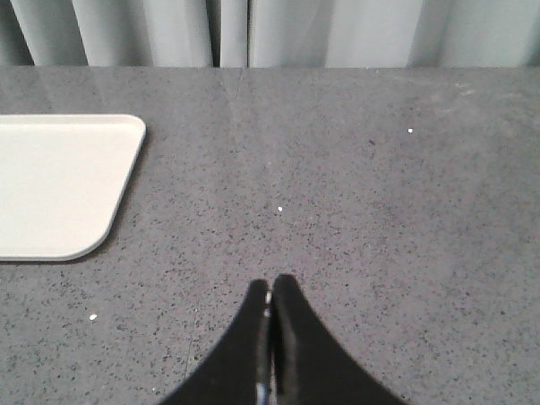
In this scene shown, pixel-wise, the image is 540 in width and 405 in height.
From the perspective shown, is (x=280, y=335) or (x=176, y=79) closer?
(x=280, y=335)

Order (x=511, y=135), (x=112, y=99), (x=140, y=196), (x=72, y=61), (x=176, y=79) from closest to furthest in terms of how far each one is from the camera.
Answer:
1. (x=140, y=196)
2. (x=511, y=135)
3. (x=112, y=99)
4. (x=176, y=79)
5. (x=72, y=61)

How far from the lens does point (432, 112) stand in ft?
1.806

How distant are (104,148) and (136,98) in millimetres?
115

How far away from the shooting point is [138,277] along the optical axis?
0.371m

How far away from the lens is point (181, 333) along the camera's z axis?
333mm

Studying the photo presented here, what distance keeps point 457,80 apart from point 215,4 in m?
0.350

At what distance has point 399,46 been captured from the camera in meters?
0.623

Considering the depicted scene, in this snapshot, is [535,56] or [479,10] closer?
[479,10]

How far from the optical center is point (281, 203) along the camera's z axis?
43.3 cm

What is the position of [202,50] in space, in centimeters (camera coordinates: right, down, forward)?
(-9.8, -22.1, 63.9)

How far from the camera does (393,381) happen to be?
0.307 meters

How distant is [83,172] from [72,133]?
3.21 inches

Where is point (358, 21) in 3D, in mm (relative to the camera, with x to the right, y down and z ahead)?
(123, -250, 608)

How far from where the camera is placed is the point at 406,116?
544 millimetres

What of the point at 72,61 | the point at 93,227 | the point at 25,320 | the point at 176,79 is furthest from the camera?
the point at 72,61

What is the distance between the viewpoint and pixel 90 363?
0.318 metres

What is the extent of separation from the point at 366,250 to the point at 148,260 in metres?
0.191

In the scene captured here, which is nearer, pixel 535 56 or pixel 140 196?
pixel 140 196

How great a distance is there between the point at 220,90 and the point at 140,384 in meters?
0.402

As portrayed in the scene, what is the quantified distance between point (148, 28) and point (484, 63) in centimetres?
48.6

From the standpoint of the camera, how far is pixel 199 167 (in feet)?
1.562

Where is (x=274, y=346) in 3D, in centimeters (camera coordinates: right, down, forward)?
(0.1, 2.9, 9.1)
